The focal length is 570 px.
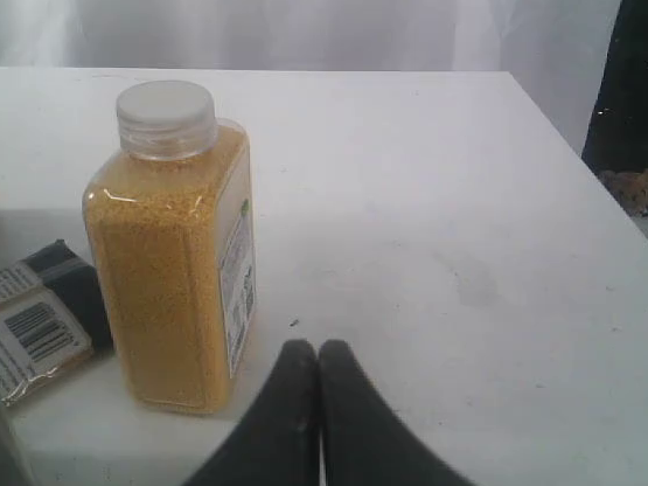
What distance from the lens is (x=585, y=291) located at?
394 mm

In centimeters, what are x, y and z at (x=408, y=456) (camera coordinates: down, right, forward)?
(2.8, 1.1, 7.6)

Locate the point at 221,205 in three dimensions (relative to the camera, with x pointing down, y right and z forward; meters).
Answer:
(-0.016, -0.044, 0.246)

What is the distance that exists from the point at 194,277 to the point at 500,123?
17.59 inches

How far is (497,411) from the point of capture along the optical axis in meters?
0.316

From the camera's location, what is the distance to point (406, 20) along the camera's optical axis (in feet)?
2.405

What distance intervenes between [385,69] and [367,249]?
0.426m

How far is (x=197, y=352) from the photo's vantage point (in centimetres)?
27.2

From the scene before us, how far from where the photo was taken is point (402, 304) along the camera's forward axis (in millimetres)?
379

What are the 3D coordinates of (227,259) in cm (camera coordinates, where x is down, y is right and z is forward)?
(0.8, -4.5, 26.4)

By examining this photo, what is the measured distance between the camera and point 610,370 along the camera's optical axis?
34.1cm

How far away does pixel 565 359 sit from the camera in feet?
1.136

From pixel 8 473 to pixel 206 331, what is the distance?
0.093 m

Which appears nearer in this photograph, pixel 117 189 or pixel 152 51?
pixel 117 189

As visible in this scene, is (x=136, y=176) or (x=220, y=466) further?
(x=136, y=176)

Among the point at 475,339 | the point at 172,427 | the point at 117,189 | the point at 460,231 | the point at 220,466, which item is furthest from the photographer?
the point at 460,231

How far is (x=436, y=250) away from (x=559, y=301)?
0.089 meters

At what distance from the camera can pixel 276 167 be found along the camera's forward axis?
20.19 inches

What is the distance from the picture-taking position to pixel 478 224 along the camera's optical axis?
1.483 ft

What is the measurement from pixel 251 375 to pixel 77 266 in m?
0.131

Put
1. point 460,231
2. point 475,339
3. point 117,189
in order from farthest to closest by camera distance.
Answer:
1. point 460,231
2. point 475,339
3. point 117,189

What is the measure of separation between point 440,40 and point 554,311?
18.80 inches
